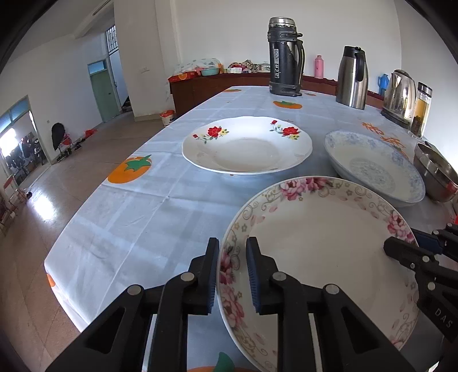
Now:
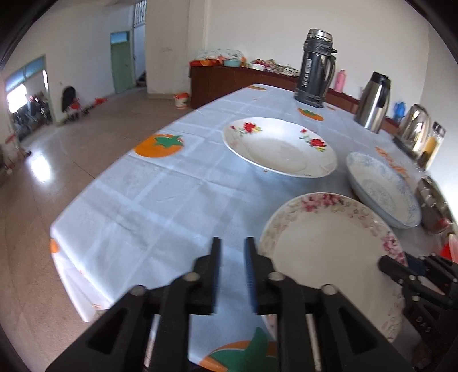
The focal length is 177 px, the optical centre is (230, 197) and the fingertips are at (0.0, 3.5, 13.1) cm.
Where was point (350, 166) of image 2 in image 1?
[331, 148]
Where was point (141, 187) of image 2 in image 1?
[111, 215]
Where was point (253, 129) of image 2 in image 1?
[219, 132]
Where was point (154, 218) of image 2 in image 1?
[121, 243]
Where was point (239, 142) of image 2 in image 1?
[203, 149]
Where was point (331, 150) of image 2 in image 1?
[306, 135]
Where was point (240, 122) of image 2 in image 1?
[203, 128]
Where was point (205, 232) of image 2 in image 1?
[165, 252]
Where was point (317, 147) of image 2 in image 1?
[290, 135]
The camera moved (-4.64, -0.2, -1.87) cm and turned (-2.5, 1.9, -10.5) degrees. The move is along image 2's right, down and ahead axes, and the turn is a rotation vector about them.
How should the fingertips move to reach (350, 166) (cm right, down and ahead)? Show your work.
Match in image 1: (331, 148)
Lens distortion: too large to triangulate
Depth by eye ≈ 24.4 cm
Right of the camera ≈ 20.2 cm
Down from the camera ≈ -5.1 cm
Offset = (right, down, depth) − fingertips = (20.2, -5.1, 24.4) − (0.0, 3.5, 13.1) = (20.2, -8.6, 11.3) cm
Between the fingers? no
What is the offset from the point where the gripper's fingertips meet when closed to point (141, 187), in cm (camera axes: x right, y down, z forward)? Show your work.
Match in image 1: (111, 215)
Lens distortion: too large to triangulate
Depth by eye ≈ 19.6 cm
Right of the camera ≈ -10.9 cm
Down from the camera ≈ -1.1 cm
Offset = (right, down, depth) − fingertips = (-10.9, -1.1, 19.6) − (0.0, 3.5, 13.1) = (-10.9, -4.6, 6.5) cm
Between the fingers? no
